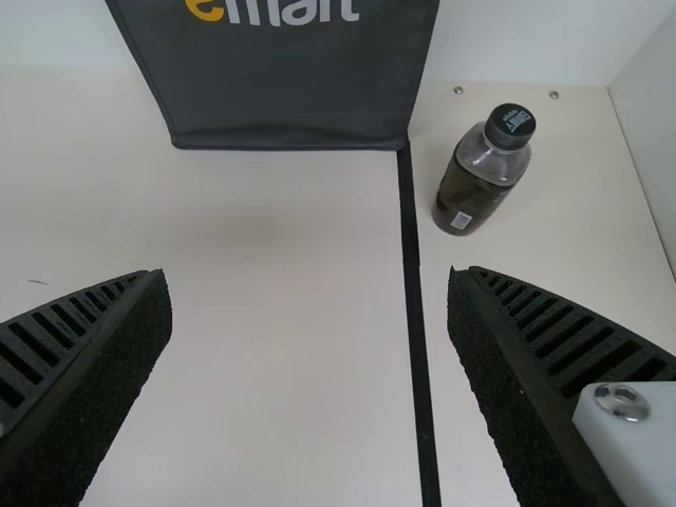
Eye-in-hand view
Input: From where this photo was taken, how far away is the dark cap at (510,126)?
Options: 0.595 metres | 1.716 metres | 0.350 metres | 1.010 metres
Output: 0.350 metres
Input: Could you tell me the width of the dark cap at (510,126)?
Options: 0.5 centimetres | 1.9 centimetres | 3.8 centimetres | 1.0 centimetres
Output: 3.8 centimetres
